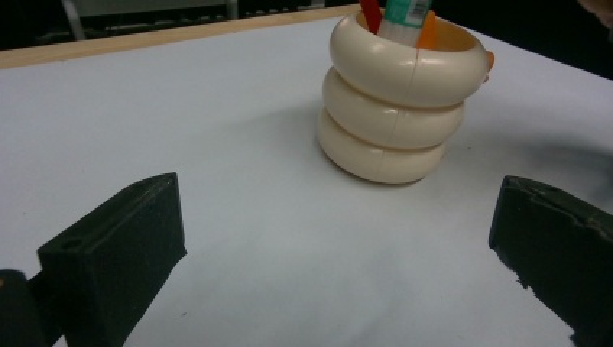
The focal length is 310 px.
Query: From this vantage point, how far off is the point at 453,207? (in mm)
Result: approx. 227 mm
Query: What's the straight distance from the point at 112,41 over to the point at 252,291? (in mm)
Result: approx. 405 mm
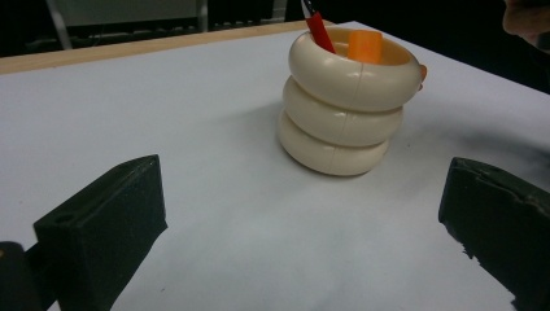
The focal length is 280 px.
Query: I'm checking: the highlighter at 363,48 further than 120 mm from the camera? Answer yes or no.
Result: yes
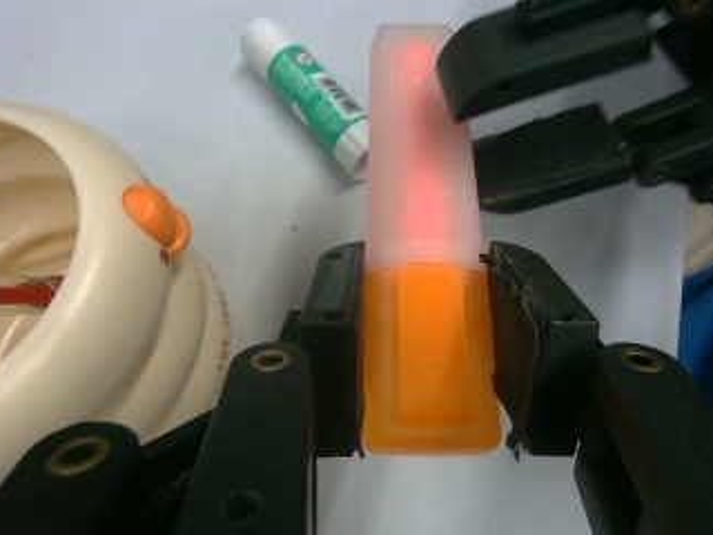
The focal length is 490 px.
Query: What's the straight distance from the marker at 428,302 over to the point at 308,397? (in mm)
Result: approx. 29 mm
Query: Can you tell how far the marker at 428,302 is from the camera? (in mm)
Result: approx. 82 mm
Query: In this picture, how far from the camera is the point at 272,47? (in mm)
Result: approx. 237 mm
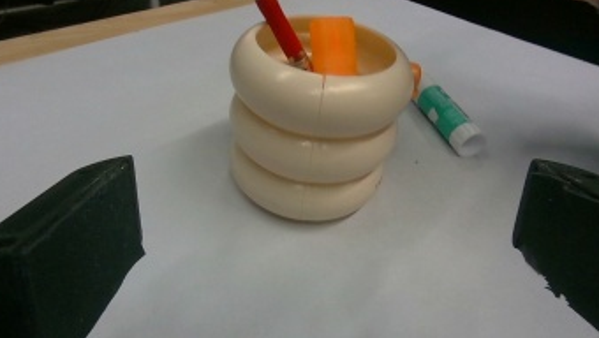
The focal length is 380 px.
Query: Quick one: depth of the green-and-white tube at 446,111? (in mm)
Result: approx. 321 mm
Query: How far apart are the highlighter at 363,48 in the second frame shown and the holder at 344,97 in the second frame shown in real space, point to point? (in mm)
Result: approx. 67 mm
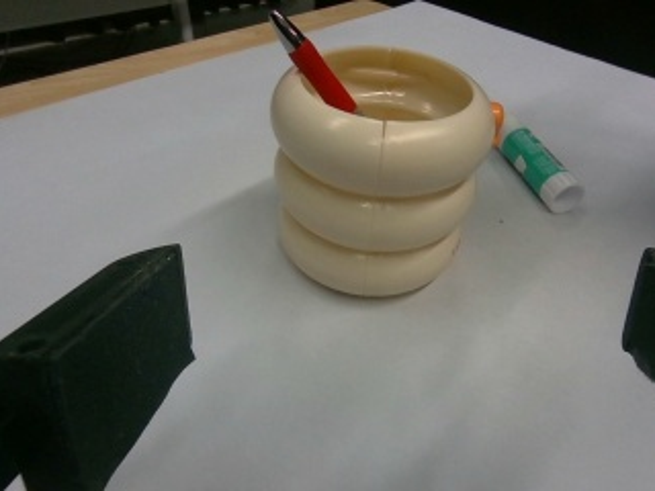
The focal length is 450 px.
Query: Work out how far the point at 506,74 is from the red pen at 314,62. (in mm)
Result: approx. 344 mm
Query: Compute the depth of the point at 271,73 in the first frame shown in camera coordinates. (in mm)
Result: approx. 348 mm
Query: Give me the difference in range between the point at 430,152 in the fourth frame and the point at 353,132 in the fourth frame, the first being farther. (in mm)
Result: approx. 121 mm
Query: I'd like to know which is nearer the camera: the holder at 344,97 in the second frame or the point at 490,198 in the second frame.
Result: the point at 490,198 in the second frame
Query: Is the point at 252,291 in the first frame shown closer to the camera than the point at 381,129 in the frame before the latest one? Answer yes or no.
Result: yes
